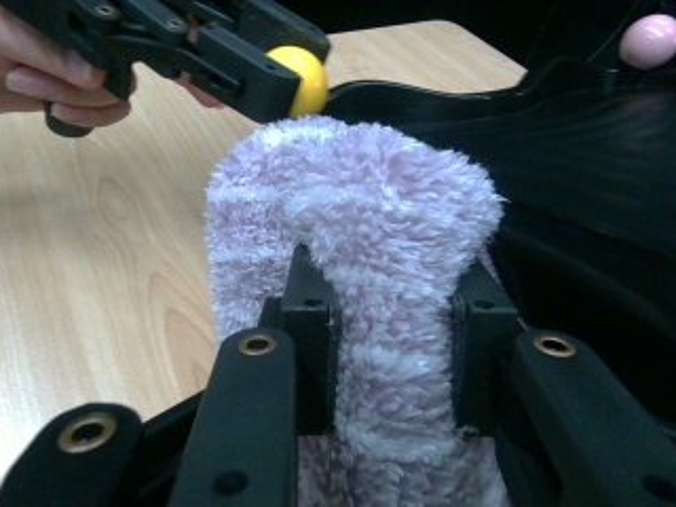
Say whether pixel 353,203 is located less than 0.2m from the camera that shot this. Yes.
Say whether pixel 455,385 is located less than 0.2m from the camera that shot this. Yes.
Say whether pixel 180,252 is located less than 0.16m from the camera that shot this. No.
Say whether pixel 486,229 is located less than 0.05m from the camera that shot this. No.
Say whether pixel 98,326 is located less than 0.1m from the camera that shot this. No.
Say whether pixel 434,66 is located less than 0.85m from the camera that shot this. Yes.
